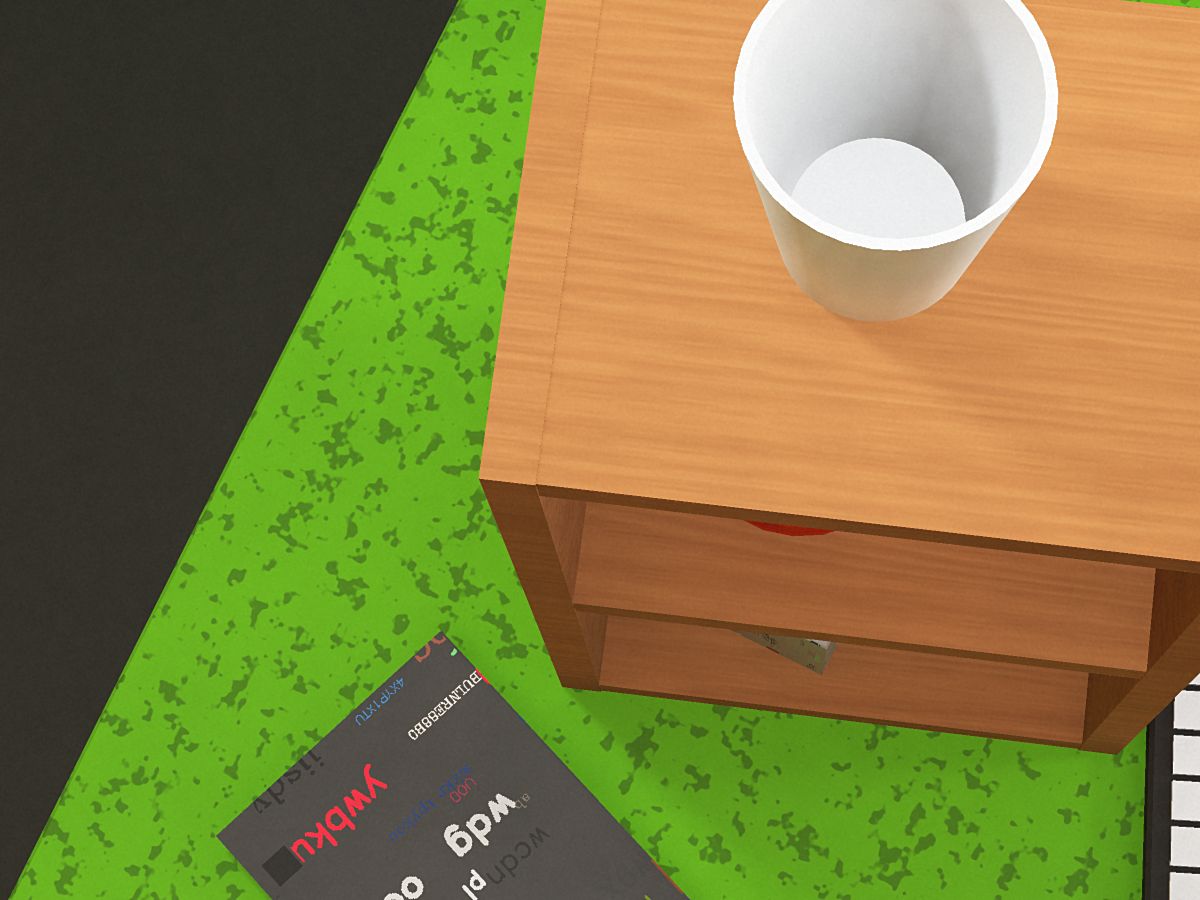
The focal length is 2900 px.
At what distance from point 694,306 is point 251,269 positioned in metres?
1.140

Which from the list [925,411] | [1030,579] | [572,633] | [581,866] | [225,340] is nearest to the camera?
[925,411]

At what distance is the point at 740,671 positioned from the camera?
122.7cm

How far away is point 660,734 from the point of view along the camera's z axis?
4.067 feet

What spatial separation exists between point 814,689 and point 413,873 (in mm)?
185

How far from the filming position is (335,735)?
4.039 ft

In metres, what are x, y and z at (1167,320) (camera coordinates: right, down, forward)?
(0.166, -0.038, 0.847)

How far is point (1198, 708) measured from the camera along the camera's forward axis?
1.214 m

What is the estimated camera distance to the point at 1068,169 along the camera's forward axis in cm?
85.9

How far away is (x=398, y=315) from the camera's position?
50.68 inches

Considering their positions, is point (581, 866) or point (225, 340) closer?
point (581, 866)

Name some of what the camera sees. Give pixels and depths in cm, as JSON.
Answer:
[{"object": "cup", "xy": [891, 139], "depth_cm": 85.9}]

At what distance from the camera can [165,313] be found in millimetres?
1957

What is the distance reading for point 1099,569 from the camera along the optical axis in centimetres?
103.1

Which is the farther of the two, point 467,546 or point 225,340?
point 225,340

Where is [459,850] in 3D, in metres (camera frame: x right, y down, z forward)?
(-0.059, 0.168, 1.218)

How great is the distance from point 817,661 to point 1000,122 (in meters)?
0.438

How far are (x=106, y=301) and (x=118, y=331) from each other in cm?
2.3
